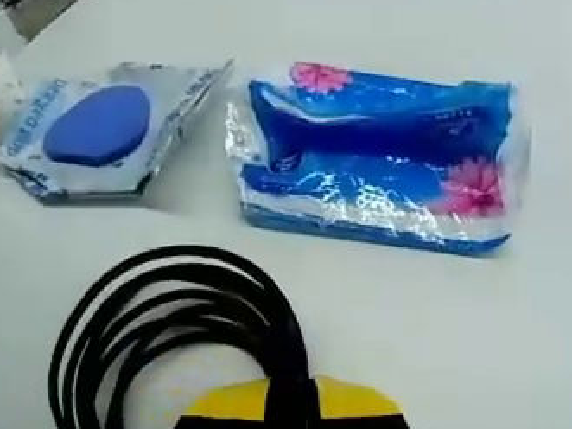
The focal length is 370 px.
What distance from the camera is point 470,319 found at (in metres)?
0.12

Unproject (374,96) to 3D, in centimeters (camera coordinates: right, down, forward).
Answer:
(4.6, -6.2, 18.1)

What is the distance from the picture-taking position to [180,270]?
151 millimetres

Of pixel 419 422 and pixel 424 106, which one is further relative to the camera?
pixel 424 106

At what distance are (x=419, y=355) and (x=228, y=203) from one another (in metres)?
0.11

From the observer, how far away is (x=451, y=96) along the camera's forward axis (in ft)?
0.47

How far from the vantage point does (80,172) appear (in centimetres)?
21.9

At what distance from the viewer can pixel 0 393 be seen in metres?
0.14

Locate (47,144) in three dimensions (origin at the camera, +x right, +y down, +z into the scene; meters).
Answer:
(-0.190, -0.056, 0.243)

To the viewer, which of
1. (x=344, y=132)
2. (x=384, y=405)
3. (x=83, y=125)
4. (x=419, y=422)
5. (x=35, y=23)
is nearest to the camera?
(x=384, y=405)

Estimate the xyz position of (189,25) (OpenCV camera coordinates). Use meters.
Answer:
(-0.096, -0.189, 0.321)

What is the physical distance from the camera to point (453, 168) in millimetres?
151

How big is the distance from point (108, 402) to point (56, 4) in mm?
5012

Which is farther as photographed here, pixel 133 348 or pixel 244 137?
pixel 244 137

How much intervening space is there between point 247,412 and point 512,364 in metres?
0.10

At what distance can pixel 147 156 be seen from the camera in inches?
7.74

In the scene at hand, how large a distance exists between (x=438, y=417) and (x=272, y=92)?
0.517 feet

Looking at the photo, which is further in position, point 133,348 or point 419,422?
point 133,348

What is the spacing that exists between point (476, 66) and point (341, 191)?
0.14 metres

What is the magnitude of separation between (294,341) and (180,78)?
0.653 feet

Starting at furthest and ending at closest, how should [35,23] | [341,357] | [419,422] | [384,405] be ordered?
[35,23], [341,357], [419,422], [384,405]

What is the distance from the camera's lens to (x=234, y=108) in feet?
0.57

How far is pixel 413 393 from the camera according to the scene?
4.53 inches
